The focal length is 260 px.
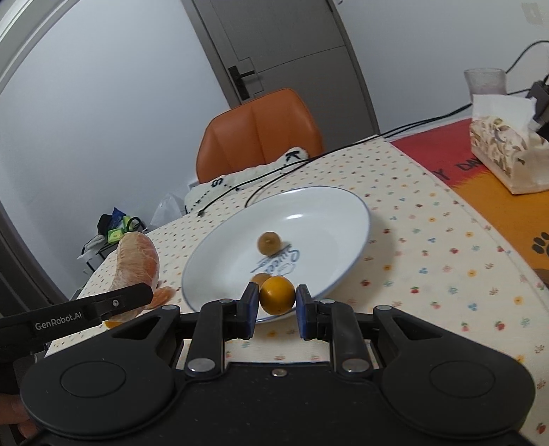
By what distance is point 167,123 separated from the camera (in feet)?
5.113

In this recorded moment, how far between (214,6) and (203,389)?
1837 mm

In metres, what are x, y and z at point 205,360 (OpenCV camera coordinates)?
(-0.017, 0.034, 0.058)

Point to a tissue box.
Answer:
(508,153)

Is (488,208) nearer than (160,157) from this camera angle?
Yes

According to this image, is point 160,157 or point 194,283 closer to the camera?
point 194,283

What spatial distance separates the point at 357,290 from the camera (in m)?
0.211

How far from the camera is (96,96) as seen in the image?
4.587ft

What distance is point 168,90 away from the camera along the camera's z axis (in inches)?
57.41

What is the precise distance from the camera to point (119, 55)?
50.66 inches

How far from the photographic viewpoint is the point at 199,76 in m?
1.433

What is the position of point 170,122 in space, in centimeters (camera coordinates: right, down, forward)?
(-68.6, -66.5, 156.0)

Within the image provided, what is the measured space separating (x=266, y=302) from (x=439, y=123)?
0.541 m

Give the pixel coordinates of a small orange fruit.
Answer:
[277, 294]

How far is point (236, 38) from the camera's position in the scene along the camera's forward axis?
1317 mm

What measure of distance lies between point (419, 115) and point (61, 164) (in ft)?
8.192

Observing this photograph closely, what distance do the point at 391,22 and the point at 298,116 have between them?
72.5cm

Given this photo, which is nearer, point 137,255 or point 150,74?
point 137,255

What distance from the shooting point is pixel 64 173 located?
63.98 inches
